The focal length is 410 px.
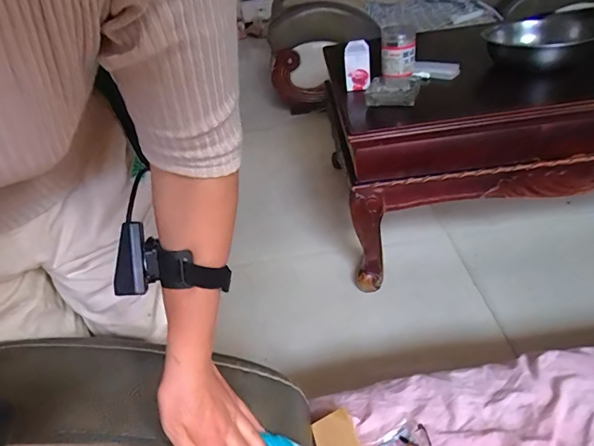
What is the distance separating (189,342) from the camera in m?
0.378

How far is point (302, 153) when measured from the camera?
212.4 cm

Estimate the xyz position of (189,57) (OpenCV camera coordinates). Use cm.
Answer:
(-6.5, -10.0, 24.7)

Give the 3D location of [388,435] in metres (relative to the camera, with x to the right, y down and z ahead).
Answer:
(0.118, 0.275, 0.526)

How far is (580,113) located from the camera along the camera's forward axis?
942mm

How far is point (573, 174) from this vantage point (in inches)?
41.05

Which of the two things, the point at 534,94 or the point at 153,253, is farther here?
the point at 534,94

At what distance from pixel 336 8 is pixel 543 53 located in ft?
4.135

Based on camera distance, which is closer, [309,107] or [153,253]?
[153,253]

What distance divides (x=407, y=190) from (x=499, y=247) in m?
0.627

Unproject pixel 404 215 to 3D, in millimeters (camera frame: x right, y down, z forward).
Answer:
(376, -26, 1419)

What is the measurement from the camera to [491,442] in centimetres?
49.4

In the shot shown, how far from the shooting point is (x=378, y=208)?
103.7 cm

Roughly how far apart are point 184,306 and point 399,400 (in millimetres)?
350

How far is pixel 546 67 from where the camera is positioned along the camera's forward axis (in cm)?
104.8

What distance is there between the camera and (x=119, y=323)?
539mm

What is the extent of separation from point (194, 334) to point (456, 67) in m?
1.108

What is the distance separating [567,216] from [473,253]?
12.90 inches

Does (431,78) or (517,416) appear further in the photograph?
(431,78)

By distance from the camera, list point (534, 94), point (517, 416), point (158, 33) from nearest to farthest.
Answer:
point (158, 33) < point (517, 416) < point (534, 94)

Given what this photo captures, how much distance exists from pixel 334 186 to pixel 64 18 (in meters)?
1.900

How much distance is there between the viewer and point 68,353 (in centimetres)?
45.9

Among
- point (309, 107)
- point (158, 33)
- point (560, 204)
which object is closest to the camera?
point (158, 33)
